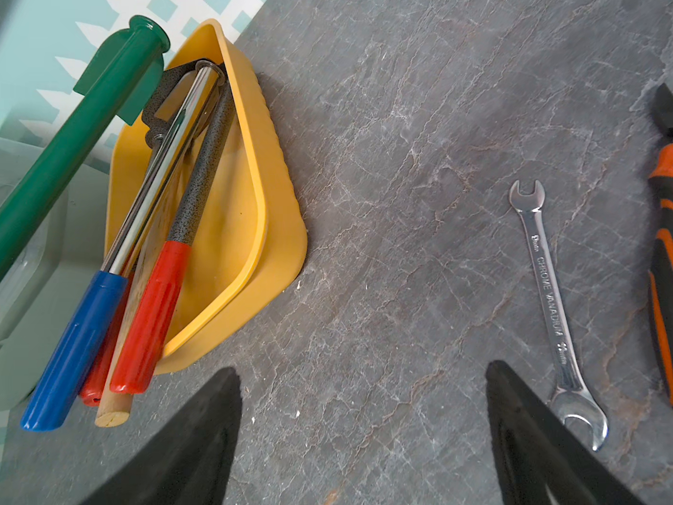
[request] Let me know the depth of the wrench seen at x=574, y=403. Give it in centimetres.
[reply] 16.7 centimetres
[request] side-to-side offset of the blue grip from fingertips
Give it in centimetres.
[reply] 22.7 centimetres to the left
[request] tcp to the blue grip along the approach axis, how far
Give it in centimetres.
[reply] 11.9 centimetres
[request] Whether the wrench is to the gripper's right.
[reply] Yes
